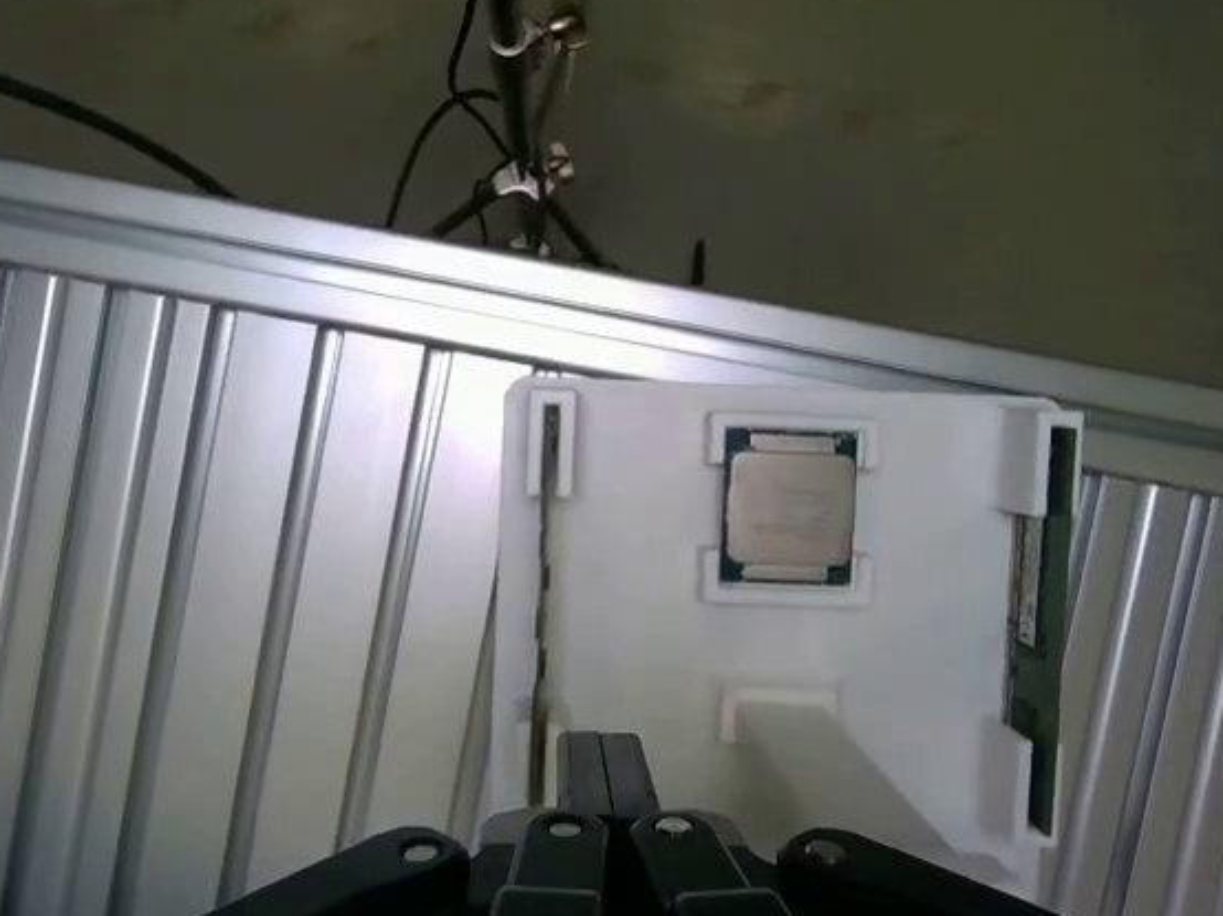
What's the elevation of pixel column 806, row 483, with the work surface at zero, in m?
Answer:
0.022
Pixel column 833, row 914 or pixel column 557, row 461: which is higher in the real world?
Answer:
pixel column 833, row 914
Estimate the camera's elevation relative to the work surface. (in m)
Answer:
0.314
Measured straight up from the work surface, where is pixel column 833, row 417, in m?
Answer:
0.017
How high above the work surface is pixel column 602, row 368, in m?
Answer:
0.000
